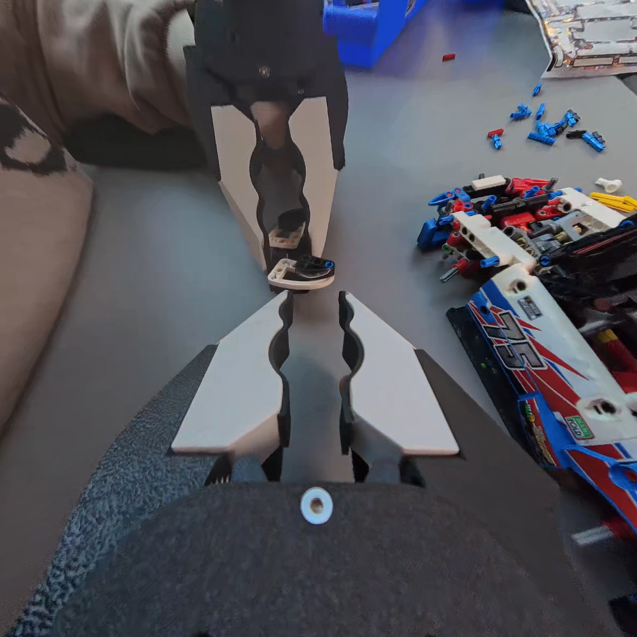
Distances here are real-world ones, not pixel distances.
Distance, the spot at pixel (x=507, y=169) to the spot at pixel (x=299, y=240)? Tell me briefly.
About 212 millimeters, straight-line.
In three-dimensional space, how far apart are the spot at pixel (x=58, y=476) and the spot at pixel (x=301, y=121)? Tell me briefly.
I get 250 millimeters.
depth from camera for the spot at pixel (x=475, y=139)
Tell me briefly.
The depth is 268 millimeters.
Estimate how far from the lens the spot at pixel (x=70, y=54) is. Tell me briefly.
Depth: 219 millimeters.
